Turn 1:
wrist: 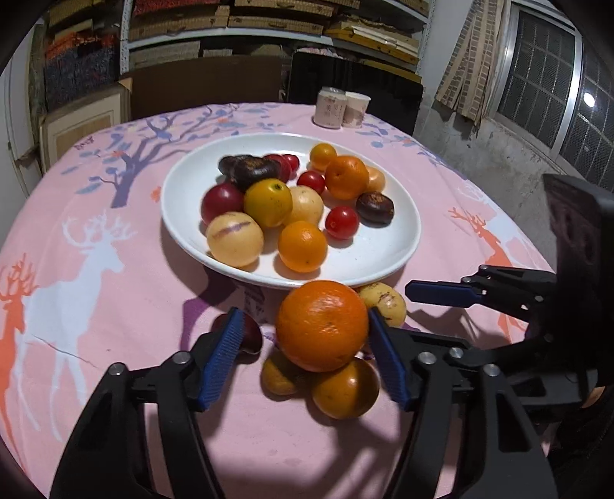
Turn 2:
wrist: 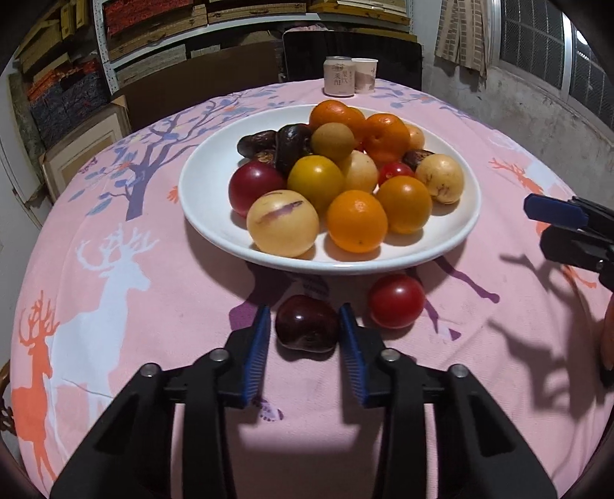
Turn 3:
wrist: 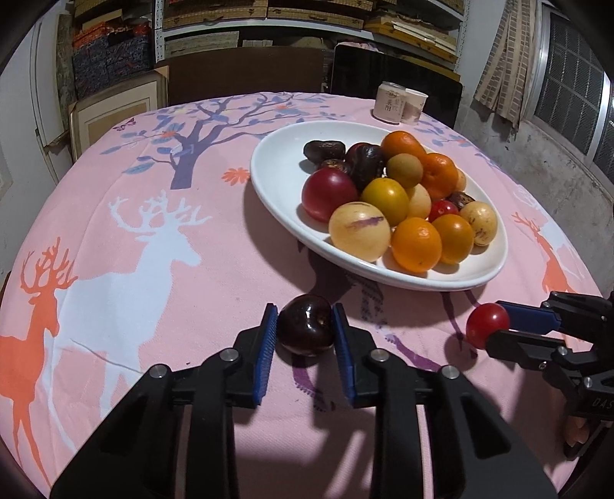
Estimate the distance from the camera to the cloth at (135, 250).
Approx. 147 mm
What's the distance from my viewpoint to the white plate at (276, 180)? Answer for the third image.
Approx. 197 mm
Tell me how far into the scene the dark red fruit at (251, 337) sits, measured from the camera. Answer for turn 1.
Approx. 131 mm
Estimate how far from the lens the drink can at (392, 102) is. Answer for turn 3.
Approx. 396 mm
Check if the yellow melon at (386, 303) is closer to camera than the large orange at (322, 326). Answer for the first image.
No
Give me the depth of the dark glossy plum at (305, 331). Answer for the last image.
Approx. 109 mm
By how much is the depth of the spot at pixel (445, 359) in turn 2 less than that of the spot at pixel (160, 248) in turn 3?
49 mm
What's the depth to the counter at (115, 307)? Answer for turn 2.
Approx. 130 mm
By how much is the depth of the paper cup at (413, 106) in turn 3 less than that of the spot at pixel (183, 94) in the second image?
464 mm
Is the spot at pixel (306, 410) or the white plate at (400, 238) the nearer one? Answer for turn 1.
The spot at pixel (306, 410)
